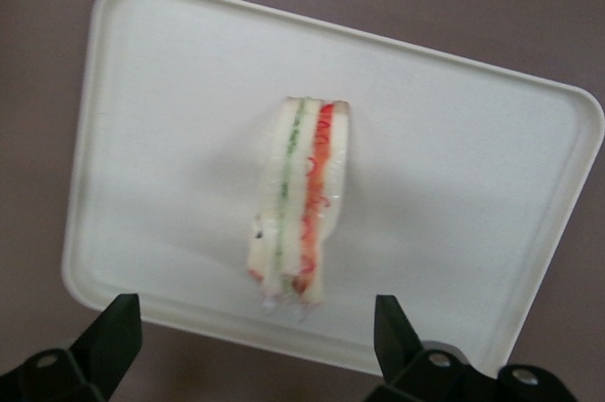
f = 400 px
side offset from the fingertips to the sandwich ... 2 cm right
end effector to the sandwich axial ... 11 cm
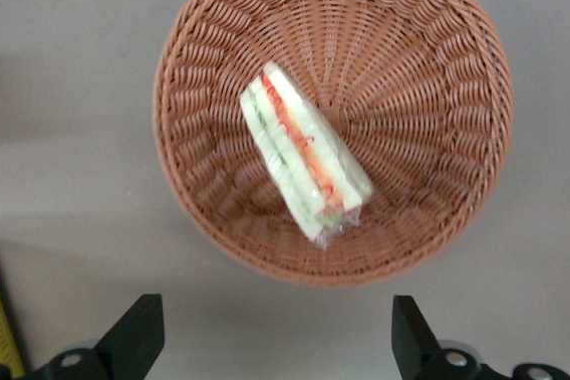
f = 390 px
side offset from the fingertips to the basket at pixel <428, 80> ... 12 cm right
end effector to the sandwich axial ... 12 cm
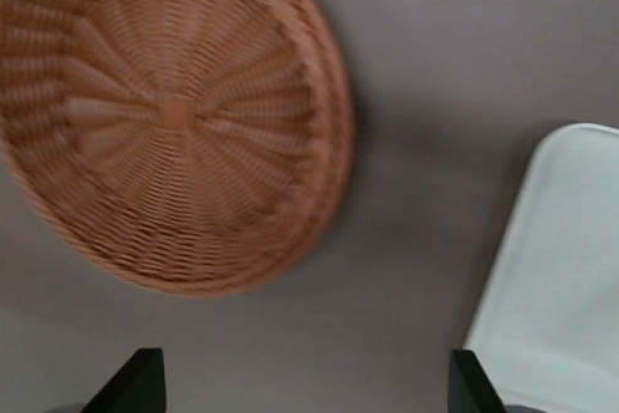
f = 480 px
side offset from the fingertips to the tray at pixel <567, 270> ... 19 cm right
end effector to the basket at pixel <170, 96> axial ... 24 cm
